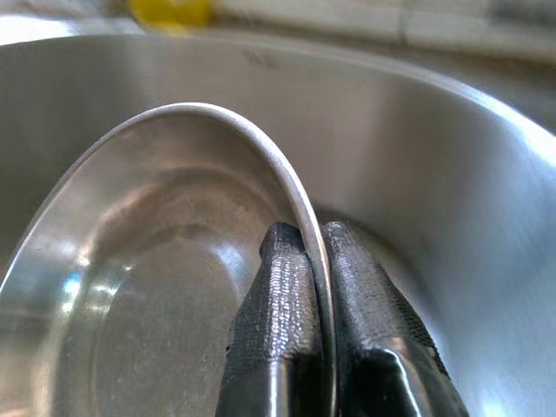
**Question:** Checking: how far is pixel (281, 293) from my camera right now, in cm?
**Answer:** 6.5

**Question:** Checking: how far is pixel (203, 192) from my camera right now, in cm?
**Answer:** 15.6

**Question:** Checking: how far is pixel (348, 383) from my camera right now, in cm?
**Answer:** 6.2

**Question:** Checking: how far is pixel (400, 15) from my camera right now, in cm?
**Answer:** 31.4

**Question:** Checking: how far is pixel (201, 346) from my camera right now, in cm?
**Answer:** 13.4

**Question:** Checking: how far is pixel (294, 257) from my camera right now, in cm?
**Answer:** 7.4

